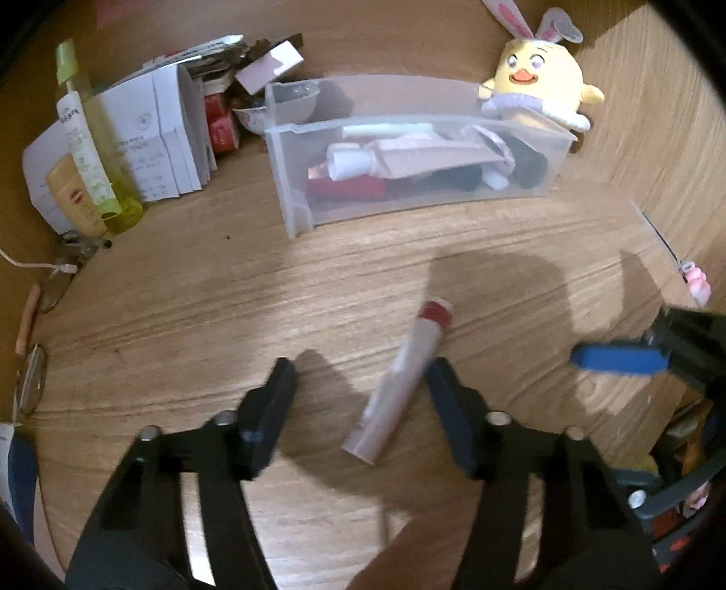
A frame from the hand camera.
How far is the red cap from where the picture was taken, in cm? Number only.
13.4
